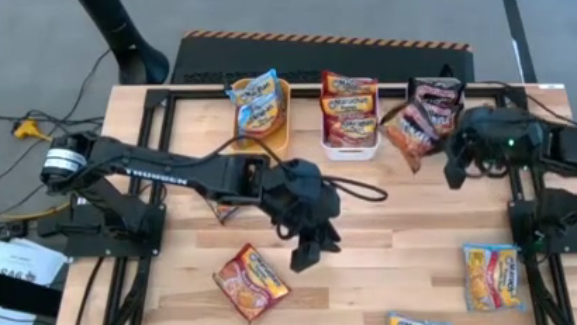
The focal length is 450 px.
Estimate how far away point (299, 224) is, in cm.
76.6
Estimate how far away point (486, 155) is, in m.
0.794
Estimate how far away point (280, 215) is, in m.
0.752
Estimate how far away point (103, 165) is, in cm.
63.6
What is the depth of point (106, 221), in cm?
87.7
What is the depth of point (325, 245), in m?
0.807
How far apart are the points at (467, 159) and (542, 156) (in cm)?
13.7
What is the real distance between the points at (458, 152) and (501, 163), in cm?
7.8
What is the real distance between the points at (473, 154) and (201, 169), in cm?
47.2
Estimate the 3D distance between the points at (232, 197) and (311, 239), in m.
0.149
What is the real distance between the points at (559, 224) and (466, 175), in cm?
26.0
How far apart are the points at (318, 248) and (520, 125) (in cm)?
37.1
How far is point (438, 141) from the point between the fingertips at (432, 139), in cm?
2.5
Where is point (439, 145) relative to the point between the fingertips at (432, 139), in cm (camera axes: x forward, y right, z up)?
-2.5, 0.8, -1.2
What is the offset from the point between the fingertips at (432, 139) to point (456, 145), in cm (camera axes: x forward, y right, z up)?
-6.6, 2.9, -1.3
